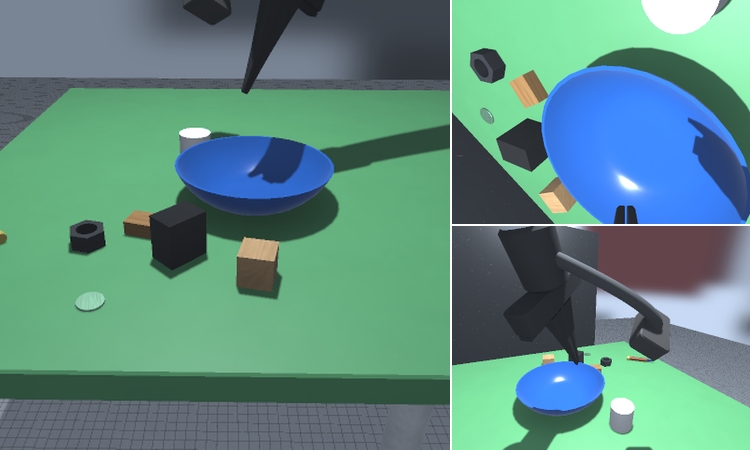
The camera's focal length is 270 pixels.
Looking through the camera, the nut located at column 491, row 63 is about 11.4 inches away.
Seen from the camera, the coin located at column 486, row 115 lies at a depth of 14.7 inches.
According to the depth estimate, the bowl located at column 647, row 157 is 9.7 inches from the camera.
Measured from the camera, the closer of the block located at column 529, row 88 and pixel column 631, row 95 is pixel column 631, row 95.
